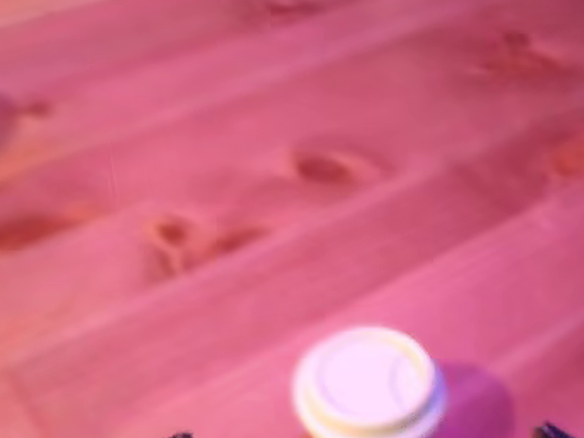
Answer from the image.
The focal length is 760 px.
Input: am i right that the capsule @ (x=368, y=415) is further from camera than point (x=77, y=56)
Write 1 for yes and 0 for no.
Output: 0
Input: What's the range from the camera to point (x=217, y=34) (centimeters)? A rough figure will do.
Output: 44 centimeters or so.
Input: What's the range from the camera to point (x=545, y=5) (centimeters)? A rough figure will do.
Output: 46 centimeters.
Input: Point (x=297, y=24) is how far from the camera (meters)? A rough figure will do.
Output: It's about 0.45 meters away.
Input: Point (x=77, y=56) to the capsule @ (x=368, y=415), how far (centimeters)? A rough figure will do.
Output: Around 31 centimeters.
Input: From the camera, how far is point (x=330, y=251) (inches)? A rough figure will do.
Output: Around 12 inches.
